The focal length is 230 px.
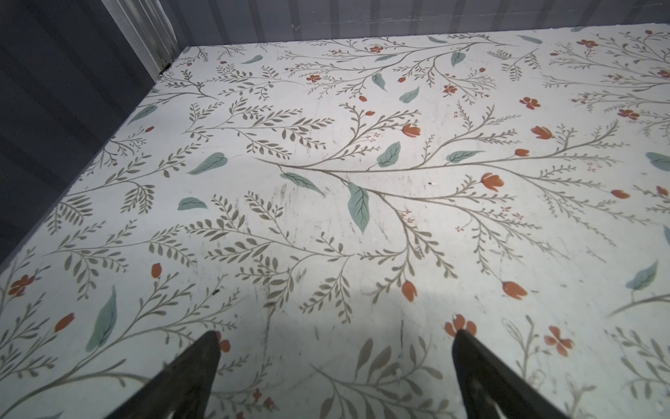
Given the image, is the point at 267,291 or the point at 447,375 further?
the point at 267,291

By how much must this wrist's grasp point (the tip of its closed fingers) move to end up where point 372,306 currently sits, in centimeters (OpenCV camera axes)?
(2.1, -0.1, 3.6)

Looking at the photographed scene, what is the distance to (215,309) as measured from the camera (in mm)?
134

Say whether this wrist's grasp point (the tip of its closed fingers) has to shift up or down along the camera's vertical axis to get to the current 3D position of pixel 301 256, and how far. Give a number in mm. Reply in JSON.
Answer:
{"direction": "up", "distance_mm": 23}

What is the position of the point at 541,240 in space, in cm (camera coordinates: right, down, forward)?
(12.7, 1.7, 14.5)

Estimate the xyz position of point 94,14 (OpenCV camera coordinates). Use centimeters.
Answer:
(-29.2, -22.1, 28.4)

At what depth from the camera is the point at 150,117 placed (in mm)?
240

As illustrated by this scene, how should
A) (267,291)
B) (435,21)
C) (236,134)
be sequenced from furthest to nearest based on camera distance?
(435,21) → (236,134) → (267,291)

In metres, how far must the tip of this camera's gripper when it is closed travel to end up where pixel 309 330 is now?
0.035

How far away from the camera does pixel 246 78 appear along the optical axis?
0.887ft

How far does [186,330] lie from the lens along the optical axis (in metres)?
0.129

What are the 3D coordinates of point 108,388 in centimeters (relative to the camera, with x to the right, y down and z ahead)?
(-11.3, 8.3, 11.6)

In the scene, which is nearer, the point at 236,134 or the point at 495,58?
the point at 236,134

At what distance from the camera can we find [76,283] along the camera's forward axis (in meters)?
0.147

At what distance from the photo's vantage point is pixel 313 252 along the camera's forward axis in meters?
0.149

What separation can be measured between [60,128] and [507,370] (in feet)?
1.343

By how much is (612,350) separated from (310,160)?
201mm

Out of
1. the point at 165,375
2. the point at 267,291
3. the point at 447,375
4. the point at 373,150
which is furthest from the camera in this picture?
the point at 373,150

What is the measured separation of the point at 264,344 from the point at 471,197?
6.19 inches

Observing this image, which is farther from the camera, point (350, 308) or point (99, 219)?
point (99, 219)

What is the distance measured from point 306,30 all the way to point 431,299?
0.380 meters

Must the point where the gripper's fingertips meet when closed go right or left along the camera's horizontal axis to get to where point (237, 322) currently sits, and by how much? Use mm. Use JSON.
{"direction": "left", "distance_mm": 54}

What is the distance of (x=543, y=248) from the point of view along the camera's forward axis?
0.142 m

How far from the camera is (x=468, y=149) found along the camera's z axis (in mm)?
190

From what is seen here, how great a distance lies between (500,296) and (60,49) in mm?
452

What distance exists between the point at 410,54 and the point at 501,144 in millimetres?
156

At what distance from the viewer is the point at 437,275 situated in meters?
0.137
